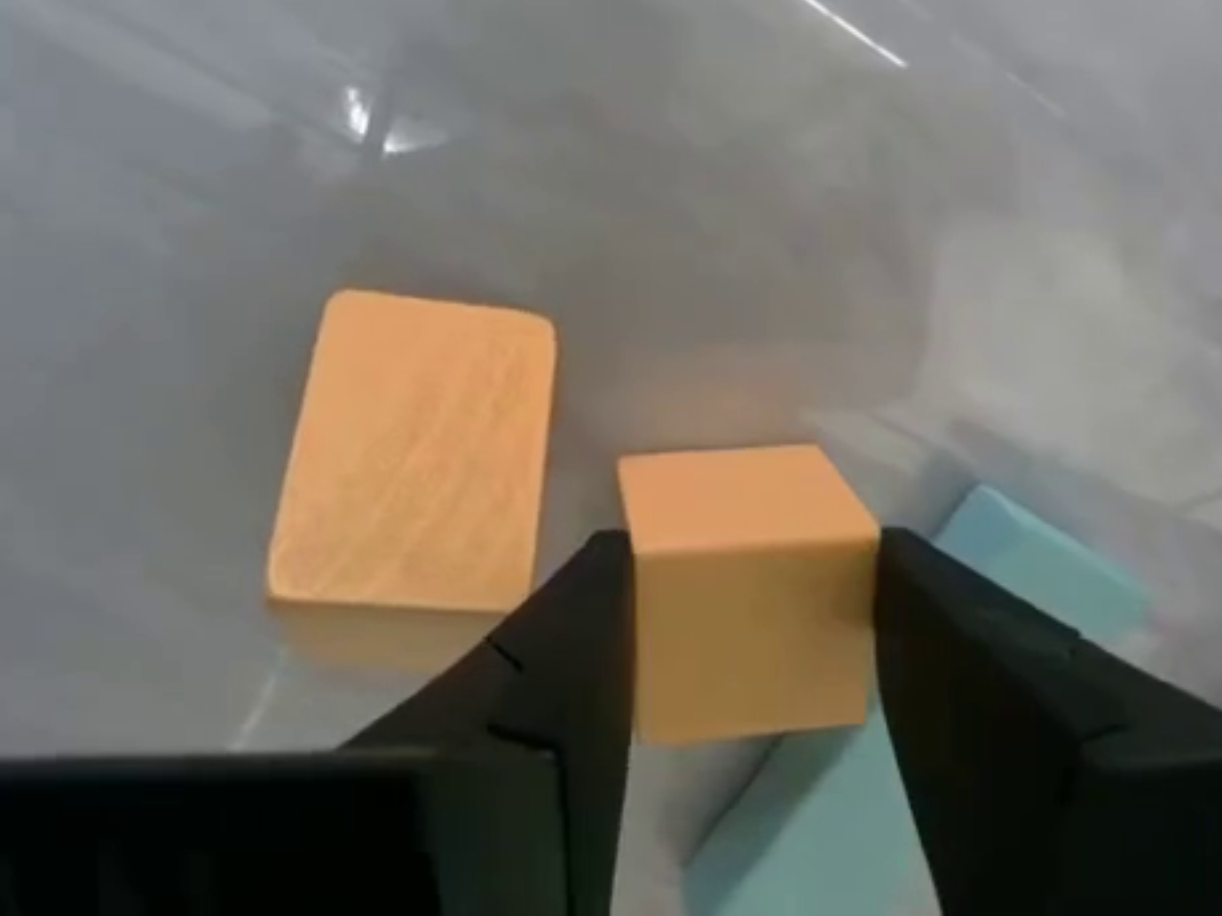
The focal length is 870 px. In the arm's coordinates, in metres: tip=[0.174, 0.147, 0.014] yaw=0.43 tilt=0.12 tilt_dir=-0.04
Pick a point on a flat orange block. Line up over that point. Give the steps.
Flat orange block: pixel (413, 451)
Spot straight below the gripper: (774, 581)
Error right in the picture: about -0.042 m
Error up in the picture: about 0.018 m
Picture right, in the arm's axes = (cos(yaw), sin(yaw)) = (cos(0.43), sin(0.43)) = (0.909, 0.417)
Picture up, in the arm's axes = (-sin(yaw), cos(yaw)) = (-0.417, 0.909)
Move = error right * picture right + error up * picture up = -0.042 * (0.909, 0.417) + 0.018 * (-0.417, 0.909) = (-0.046, -0.001) m
New position = tip + move = (0.174, 0.147) + (-0.046, -0.001) = (0.128, 0.146) m
Length of the move = sqrt((-0.046)^2 + (-0.001)^2) = 0.046 m
Lined up before the move (within 0.02 m)? 0.046 >= 0.02, so no
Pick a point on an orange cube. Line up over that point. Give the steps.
Orange cube: pixel (749, 592)
Spot straight below the gripper: (774, 581)
Error right in the picture: about -0.005 m
Error up in the picture: about 0.004 m
Picture right, in the arm's axes = (cos(yaw), sin(yaw)) = (cos(0.43), sin(0.43)) = (0.909, 0.417)
Picture up, in the arm's axes = (-sin(yaw), cos(yaw)) = (-0.417, 0.909)
Move = error right * picture right + error up * picture up = -0.005 * (0.909, 0.417) + 0.004 * (-0.417, 0.909) = (-0.006, 0.002) m
New position = tip + move = (0.174, 0.147) + (-0.006, 0.002) = (0.168, 0.149) m
Length of the move = sqrt((-0.006)^2 + 0.002^2) = 0.006 m
Lined up before the move (within 0.02 m)? 0.006 < 0.02, so yes
